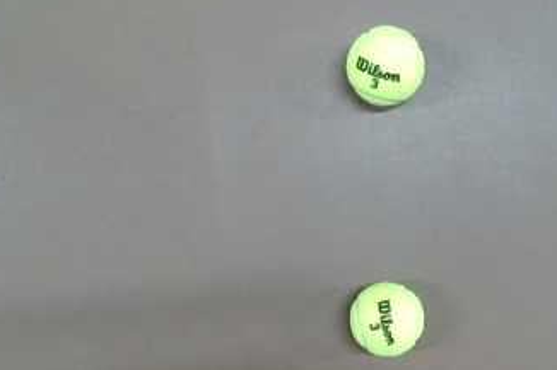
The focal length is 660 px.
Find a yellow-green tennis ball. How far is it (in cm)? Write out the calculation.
Position in the image: (385, 67)
Opposite edges: (367, 30), (403, 101)
Span in the image = √((403 − 367)² + (101 − 30)²) = 80 px
Actual span ≈ 6.8 cm
Distance = focal length × actual span / span in the image = 660 × 6.8 / 80 = 56.1 cm
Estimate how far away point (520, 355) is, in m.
0.66
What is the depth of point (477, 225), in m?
0.64
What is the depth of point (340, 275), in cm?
64.7
